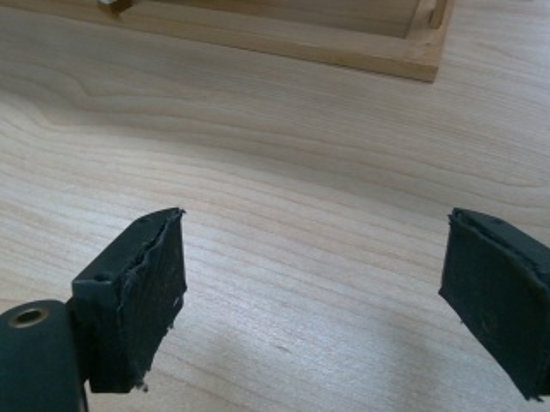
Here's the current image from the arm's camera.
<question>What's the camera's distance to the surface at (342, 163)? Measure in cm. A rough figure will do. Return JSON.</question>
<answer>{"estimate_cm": 16}</answer>
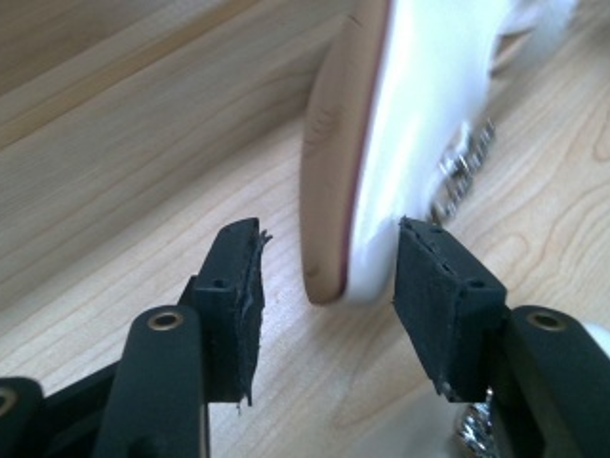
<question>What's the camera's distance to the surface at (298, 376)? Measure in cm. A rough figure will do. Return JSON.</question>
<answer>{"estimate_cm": 14}</answer>
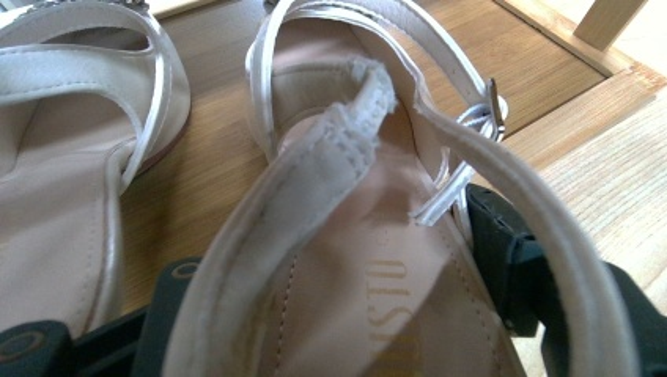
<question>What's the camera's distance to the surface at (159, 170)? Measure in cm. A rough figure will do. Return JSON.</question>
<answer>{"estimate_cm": 16}</answer>
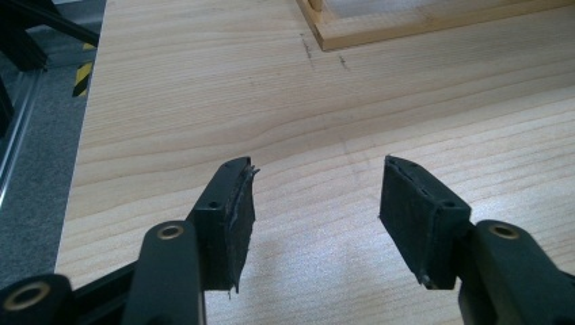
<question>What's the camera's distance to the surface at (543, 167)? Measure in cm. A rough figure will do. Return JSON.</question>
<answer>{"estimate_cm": 15}</answer>
